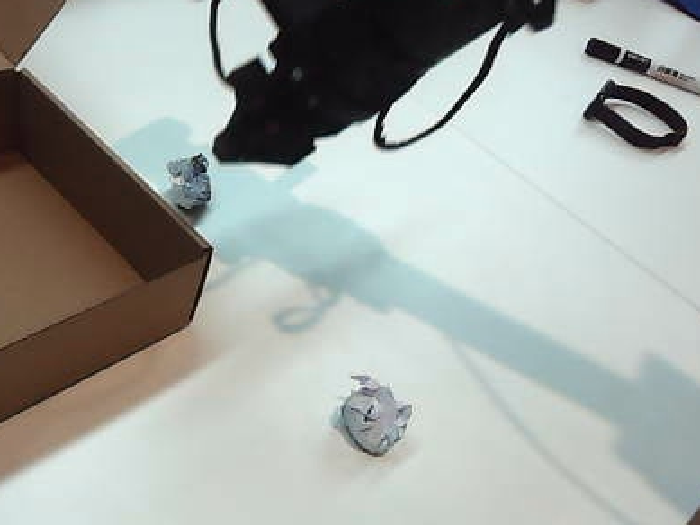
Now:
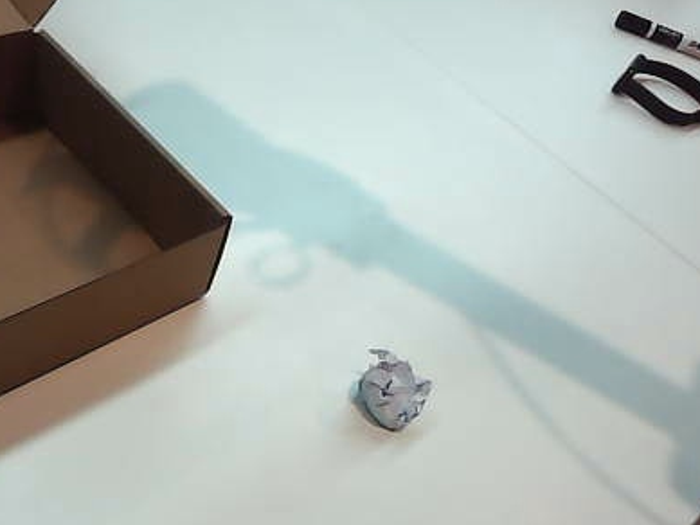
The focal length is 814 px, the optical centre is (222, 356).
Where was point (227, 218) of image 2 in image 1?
[208, 250]
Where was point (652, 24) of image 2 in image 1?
[621, 50]
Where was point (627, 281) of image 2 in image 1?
[602, 302]
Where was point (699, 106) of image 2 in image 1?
[668, 130]
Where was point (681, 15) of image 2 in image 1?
[649, 41]
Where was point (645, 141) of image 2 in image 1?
[616, 164]
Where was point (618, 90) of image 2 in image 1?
[589, 116]
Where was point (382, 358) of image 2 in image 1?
[363, 384]
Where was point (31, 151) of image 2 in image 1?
[15, 187]
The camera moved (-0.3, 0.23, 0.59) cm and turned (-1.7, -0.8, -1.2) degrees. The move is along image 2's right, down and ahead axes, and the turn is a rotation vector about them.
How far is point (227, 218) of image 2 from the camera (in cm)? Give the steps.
Match in image 1: (208, 250)
Lens distortion: small
Corrected for the turn = (208, 250) rotated by (1.7, 0.8, 1.2) degrees = (222, 225)
Disparity in y = 225 - 218 = 7 px, too small to triangulate
Depth ≈ 44.1 cm
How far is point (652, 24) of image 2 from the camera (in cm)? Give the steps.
Match in image 1: (621, 50)
Lens distortion: small
Corrected for the turn = (621, 50) rotated by (1.7, 0.8, 1.2) degrees = (647, 29)
Disparity in x = 647 - 652 = -5 px, too small to triangulate
Depth ≈ 83.4 cm
